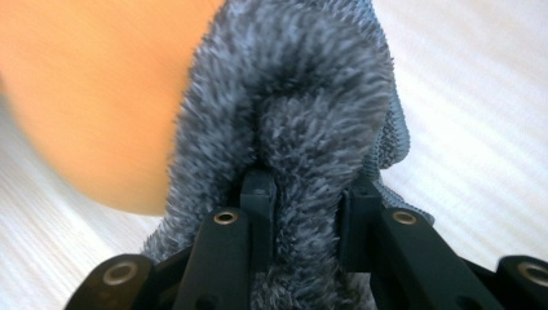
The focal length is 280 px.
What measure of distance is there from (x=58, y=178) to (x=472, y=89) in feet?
0.855

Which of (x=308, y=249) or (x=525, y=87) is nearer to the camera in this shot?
(x=308, y=249)

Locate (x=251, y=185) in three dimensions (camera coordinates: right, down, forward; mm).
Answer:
(-6, 8, 80)

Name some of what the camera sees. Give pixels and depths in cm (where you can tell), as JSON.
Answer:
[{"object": "orange plush", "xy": [97, 91]}, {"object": "grey fur", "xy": [304, 149], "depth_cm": 7.8}]

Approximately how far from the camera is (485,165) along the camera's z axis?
16.5 centimetres

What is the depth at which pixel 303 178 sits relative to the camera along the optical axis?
7.9 cm

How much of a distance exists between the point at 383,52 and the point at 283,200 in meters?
0.051

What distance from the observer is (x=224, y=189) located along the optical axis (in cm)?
8.9

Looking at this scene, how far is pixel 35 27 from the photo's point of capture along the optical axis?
0.093 metres

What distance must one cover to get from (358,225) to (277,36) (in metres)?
0.055

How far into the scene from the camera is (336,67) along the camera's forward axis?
7.4cm

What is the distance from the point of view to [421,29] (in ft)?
0.615

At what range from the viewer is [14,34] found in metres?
0.094

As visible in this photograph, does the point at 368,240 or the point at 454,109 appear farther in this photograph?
the point at 454,109

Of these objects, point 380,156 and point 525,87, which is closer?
point 380,156

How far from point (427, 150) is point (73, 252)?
21.3cm

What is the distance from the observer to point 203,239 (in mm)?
64

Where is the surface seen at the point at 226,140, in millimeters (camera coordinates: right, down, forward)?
(-13, -5, 83)
